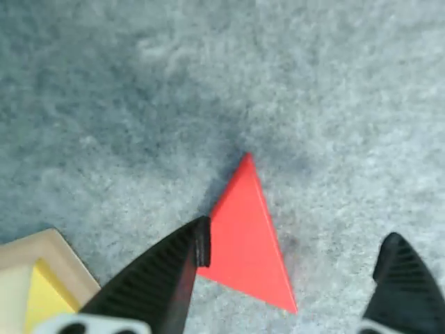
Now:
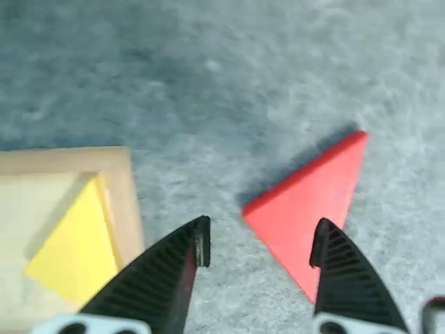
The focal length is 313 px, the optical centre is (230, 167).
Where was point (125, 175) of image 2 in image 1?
[61, 253]
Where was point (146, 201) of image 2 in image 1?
[94, 265]
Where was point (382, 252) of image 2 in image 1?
[329, 251]
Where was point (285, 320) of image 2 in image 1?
[265, 329]
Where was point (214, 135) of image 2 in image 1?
[124, 196]
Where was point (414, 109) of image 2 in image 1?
[301, 116]
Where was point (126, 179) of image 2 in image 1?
[64, 256]
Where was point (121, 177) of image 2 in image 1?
[58, 257]
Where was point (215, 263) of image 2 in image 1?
hidden
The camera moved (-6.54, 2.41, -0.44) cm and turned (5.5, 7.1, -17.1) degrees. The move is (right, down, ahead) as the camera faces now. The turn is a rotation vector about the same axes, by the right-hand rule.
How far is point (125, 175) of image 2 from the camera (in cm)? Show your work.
Match in image 1: (61, 253)
Lens distortion: small
Without the rotation = (61, 253) rotated by (-5.5, -7.1, 17.1) degrees = (-23, 228)
Parallax in x = -23 - 125 = -148 px
Pixels from centre = -23 - 230 = -253 px
Depth = (focal length · move right - pixels from centre · move ahead) / parallax = (313 · (-6.54) - (-253) · (-0.44)) / (-148) = (-2047.02 - 111.32) / (-148) = -2158.34 / (-148) = 14.6 cm
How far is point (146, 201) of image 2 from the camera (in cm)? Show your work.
Match in image 1: (94, 265)
Lens distortion: small
Without the rotation = (94, 265) rotated by (-5.5, -7.1, 17.1) degrees = (10, 251)
Parallax in x = 10 - 146 = -136 px
Pixels from centre = 10 - 230 = -220 px
Depth = (focal length · move right - pixels from centre · move ahead) / parallax = (313 · (-6.54) - (-220) · (-0.44)) / (-136) = (-2047.02 - 96.8) / (-136) = -2143.82 / (-136) = 15.8 cm
